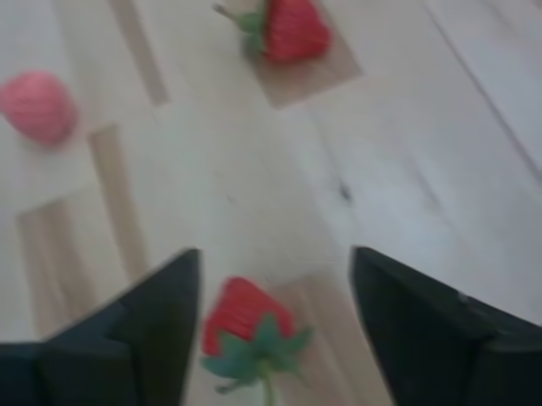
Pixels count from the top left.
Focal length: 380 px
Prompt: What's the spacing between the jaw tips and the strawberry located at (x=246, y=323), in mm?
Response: 30

